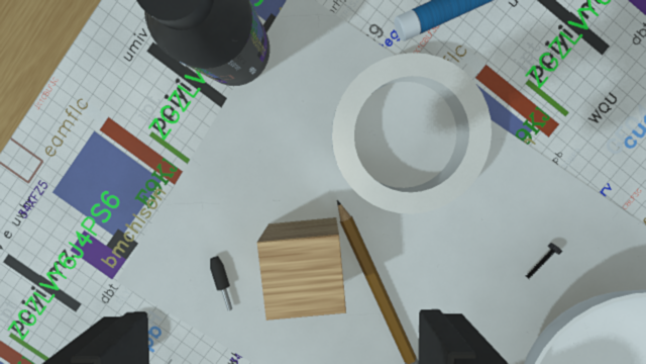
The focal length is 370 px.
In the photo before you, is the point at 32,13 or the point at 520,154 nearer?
the point at 520,154

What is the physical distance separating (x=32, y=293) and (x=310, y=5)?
298 mm

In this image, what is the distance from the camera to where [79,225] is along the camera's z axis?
27.8 cm

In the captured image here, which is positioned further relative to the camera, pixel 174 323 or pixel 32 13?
pixel 32 13

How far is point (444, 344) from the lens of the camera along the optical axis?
99mm

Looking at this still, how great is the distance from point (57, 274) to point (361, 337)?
0.237 meters

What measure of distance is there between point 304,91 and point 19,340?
0.291 meters

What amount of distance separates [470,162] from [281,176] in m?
0.132

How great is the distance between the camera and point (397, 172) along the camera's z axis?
0.272 metres

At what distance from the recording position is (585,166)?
273 mm

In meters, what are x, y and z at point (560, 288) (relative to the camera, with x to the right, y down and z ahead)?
(0.180, 0.081, 0.282)

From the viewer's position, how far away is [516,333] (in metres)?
0.286

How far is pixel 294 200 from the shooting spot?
0.274 metres

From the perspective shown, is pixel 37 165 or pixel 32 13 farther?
pixel 32 13

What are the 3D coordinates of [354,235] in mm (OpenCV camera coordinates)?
(23, 38, 267)

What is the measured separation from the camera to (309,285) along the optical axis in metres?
0.229

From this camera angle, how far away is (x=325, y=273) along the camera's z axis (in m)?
0.228
